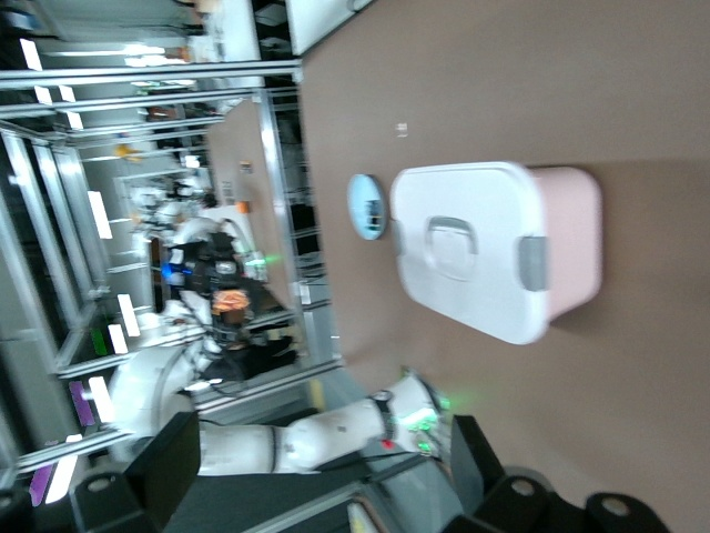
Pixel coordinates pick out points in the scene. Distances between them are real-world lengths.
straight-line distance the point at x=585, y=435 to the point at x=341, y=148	97.8cm
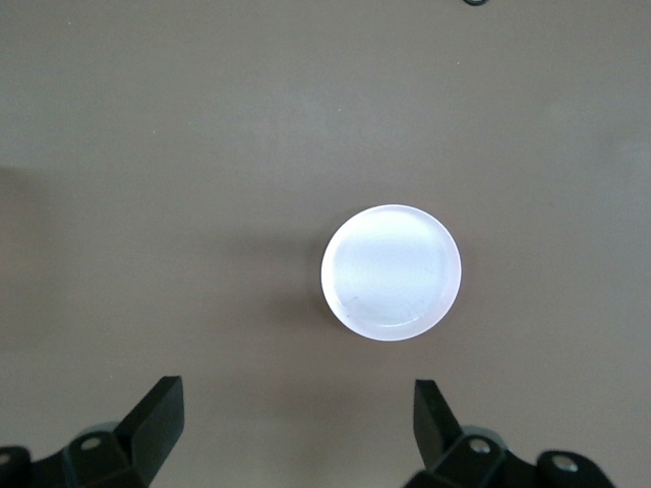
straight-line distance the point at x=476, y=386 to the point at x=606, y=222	29.0cm
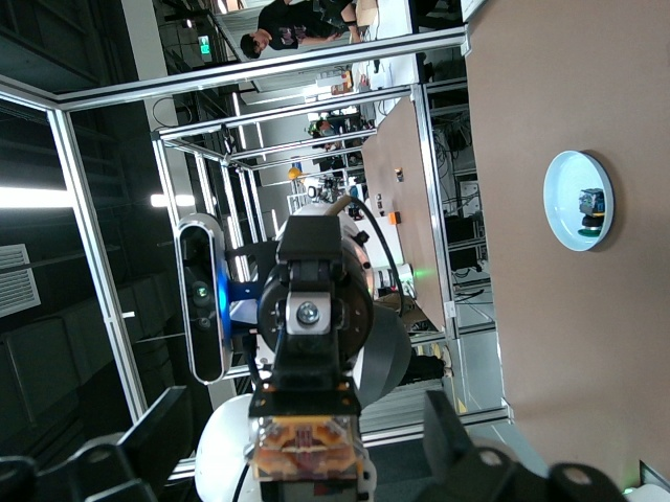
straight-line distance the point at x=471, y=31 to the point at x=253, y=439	121.8cm
